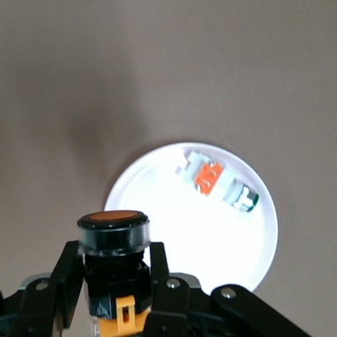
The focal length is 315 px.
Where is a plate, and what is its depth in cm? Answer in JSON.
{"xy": [198, 252], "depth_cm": 34.4}
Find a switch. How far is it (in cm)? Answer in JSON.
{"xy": [111, 227], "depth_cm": 13.1}
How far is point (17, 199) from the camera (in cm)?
35.5
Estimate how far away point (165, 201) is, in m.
0.35
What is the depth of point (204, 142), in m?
0.35
